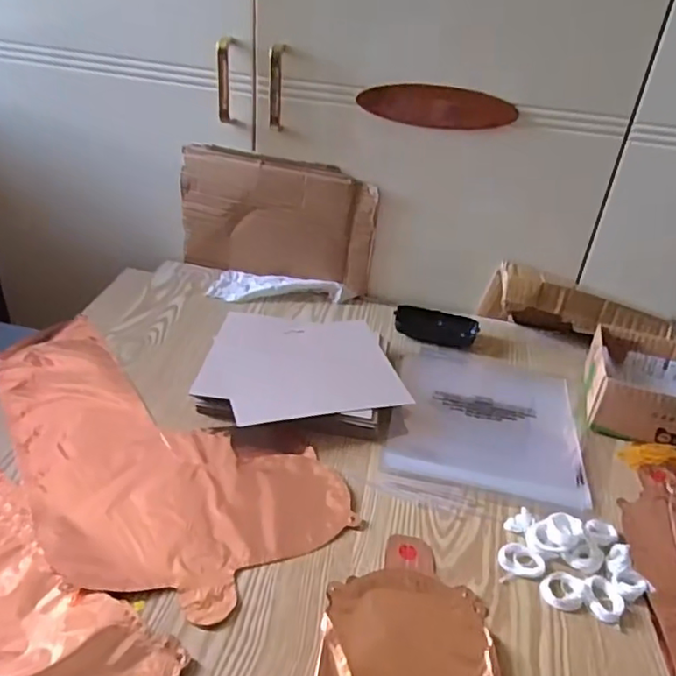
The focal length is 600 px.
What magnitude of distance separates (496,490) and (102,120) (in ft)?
3.85

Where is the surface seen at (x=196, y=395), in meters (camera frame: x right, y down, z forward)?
(-0.150, 0.061, 0.633)

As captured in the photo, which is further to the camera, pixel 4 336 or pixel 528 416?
pixel 4 336

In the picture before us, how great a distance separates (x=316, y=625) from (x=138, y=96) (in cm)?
129.6

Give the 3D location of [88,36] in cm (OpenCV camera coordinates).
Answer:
(-48.0, -58.0, 114.4)

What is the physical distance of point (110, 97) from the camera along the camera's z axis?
132.1 cm

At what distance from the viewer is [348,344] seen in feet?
2.40

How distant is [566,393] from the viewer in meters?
0.73

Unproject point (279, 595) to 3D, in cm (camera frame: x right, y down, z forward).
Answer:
(-4.6, 20.3, 46.9)

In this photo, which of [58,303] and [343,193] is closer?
[343,193]

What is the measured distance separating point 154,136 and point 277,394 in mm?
1054

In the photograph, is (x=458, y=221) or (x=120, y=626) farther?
(x=458, y=221)

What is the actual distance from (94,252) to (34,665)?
1.10 metres

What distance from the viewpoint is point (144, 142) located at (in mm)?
1431

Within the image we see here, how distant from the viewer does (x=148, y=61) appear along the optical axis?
1271 millimetres

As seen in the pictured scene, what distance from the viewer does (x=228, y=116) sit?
78.6 centimetres

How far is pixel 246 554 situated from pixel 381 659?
5.41 inches

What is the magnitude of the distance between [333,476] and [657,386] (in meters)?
0.44

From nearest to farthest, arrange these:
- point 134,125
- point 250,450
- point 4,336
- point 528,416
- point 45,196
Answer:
point 250,450, point 528,416, point 4,336, point 45,196, point 134,125

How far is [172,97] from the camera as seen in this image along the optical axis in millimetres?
1453

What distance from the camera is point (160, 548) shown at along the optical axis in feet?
1.63

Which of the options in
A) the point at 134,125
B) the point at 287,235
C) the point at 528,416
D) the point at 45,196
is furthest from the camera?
the point at 134,125

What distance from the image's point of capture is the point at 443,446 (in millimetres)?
631
